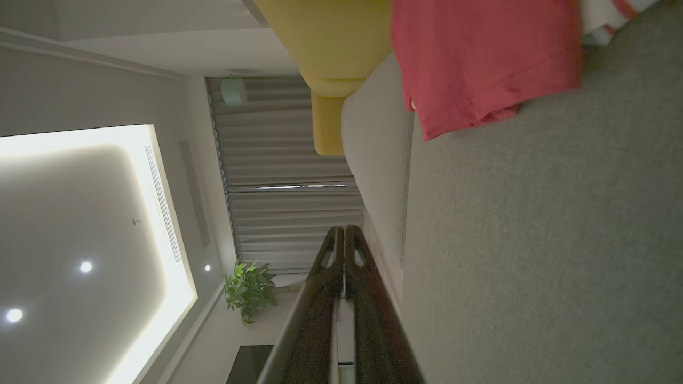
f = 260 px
### Which one's further back, the spot at pixel column 263, row 85 or the spot at pixel column 373, row 189? Return JSON.
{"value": "spot at pixel column 263, row 85"}

### Of the two, the spot at pixel column 201, row 159 and the spot at pixel column 456, row 47, which one is farther back? Return JSON.
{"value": "spot at pixel column 201, row 159"}

### Next: the spot at pixel column 531, row 76 or the spot at pixel column 216, row 95, which is closer to the camera? Return JSON.
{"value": "spot at pixel column 531, row 76"}

### How far from the spot at pixel column 531, row 76 is the spot at pixel column 201, row 159? (in meters) Return JSON.
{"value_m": 4.08}

### How far into the scene is the spot at pixel column 72, row 199, counting from the camera? (in meters) Return JSON.
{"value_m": 1.97}

### Work out how far the spot at pixel column 216, row 95 is from the spot at pixel column 72, row 199. (in meters) Return JSON.
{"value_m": 2.07}

